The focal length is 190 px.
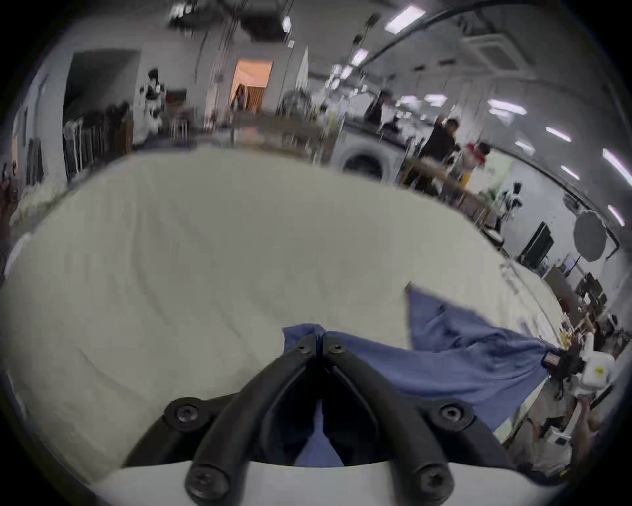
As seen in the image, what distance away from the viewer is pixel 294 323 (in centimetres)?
24.1

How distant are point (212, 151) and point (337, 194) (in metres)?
0.622

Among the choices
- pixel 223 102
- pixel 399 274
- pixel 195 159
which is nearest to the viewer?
pixel 399 274

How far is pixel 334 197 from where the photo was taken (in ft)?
2.007

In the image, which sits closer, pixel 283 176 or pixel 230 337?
pixel 230 337

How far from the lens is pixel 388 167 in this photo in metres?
1.390

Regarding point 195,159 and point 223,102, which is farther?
point 223,102

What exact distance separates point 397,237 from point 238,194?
0.459 metres

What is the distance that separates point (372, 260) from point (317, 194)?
30.9 centimetres

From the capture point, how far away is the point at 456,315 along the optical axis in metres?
0.318

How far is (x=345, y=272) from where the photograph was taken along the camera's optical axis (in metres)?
0.343

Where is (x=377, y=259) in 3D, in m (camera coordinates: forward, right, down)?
(0.406, 0.137, 0.014)

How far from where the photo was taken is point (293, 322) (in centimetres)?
24.2

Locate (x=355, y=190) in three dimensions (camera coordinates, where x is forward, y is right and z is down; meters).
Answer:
(0.746, 0.162, -0.264)

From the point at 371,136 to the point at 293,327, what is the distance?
1.468 meters

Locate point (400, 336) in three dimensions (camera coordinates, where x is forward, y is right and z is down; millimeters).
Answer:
(265, 136, 134)

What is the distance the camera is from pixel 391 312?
300 millimetres

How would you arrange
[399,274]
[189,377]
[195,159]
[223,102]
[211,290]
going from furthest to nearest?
[223,102] → [195,159] → [399,274] → [211,290] → [189,377]

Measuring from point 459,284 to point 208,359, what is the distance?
59.5 cm

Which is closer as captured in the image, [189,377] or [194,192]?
[189,377]

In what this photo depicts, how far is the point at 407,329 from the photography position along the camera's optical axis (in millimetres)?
278

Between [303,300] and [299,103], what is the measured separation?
1.597 metres

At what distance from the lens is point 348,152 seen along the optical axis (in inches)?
51.35
